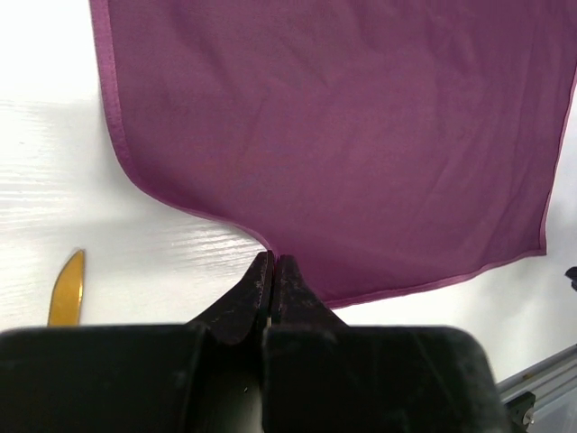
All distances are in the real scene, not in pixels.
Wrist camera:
Prompt: How far is the spot at pixel (413,255) to the spot at pixel (172,66)? Tell me briefly.
Response: Looks like 10.1 in.

Prompt: how far is it the spot at pixel (325,37) to the spot at pixel (341,75)
Answer in a sentence.
Response: It's about 1.0 in.

Prompt: Distance of the spot at pixel (457,32) from the lens? Answer in a sentence.
Response: It's 11.4 in away.

Prompt: Checking: how far is the spot at pixel (488,288) from my camera right now? Answer in a sentence.
Response: I'd estimate 16.4 in.

Prompt: How much farther from the camera is the spot at pixel (413,255) than the spot at pixel (341,75)? Tell me briefly.
Response: About 3.5 in.

Prompt: Identify whichever of the spot at pixel (325,37) and the spot at pixel (172,66) lies farther from the camera. Answer in a sentence.
Response: The spot at pixel (325,37) sits farther back.

Prompt: How far would I have to move to get from the spot at pixel (457,32) to the spot at pixel (488,288) in a straight line? Tell me briefly.
Response: Straight line: 11.2 in.

